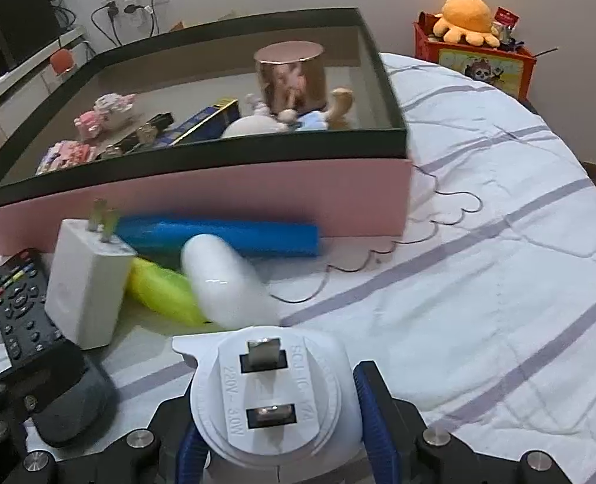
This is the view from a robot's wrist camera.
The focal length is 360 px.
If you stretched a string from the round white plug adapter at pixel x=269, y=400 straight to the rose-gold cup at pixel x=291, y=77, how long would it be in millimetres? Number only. 197
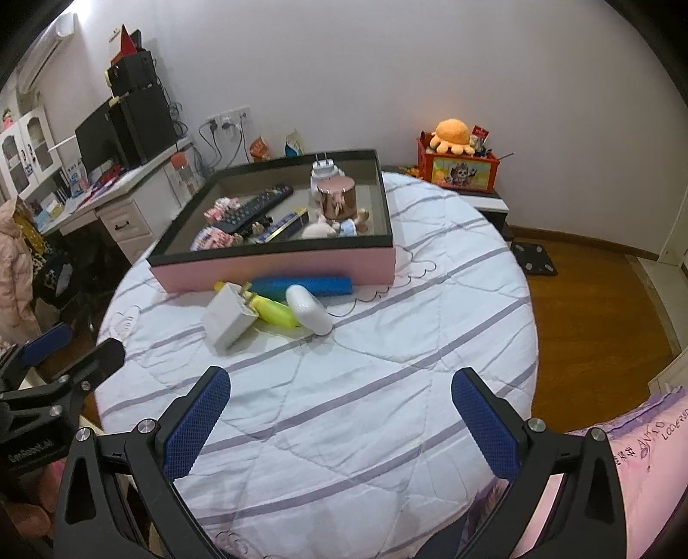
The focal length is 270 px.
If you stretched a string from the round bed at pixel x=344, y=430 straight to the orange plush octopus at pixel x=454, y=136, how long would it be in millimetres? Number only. 1086
